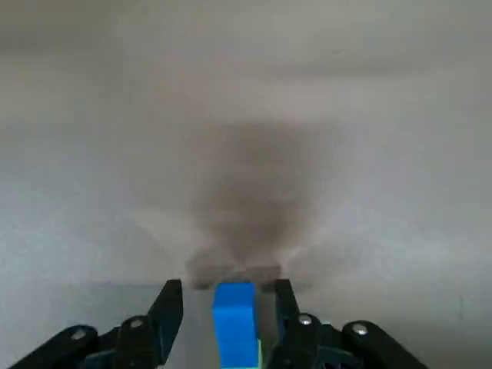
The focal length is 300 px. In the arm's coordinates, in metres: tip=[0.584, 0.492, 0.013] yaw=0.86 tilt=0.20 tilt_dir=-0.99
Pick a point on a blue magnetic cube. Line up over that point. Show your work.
Blue magnetic cube: at (234, 319)
Spot straight below the gripper: (230, 290)
Offset right in the image: about 0.004 m
Offset up in the image: about 0.002 m
Image right, in the arm's axes = (cos(yaw), sin(yaw)) = (cos(0.86), sin(0.86)) = (0.652, 0.758)
Image up, in the arm's axes = (-sin(yaw), cos(yaw)) = (-0.758, 0.652)
Move = offset right * image right + offset up * image up = 0.004 * (0.652, 0.758) + 0.002 * (-0.758, 0.652) = (0.001, 0.004) m
Target = tip + move = (0.584, 0.492) + (0.001, 0.004) = (0.585, 0.496) m
Length of the move = sqrt(0.001^2 + 0.004^2) = 0.004 m
Lined up already (within 0.02 m)? 0.004 < 0.02, so yes
